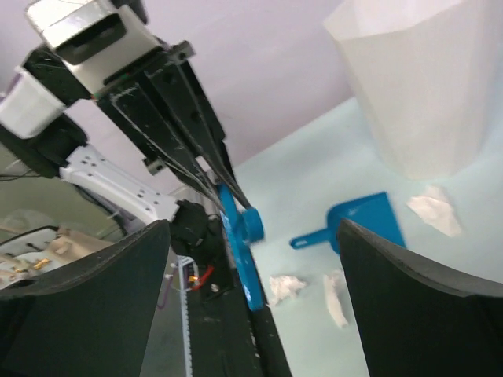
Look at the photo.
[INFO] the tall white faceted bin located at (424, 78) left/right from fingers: 217 mm right
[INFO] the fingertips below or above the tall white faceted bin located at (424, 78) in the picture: below
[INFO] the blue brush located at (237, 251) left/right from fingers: 13 mm left
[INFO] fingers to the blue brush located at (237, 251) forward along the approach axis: 38 mm
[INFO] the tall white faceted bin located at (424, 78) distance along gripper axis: 274 mm
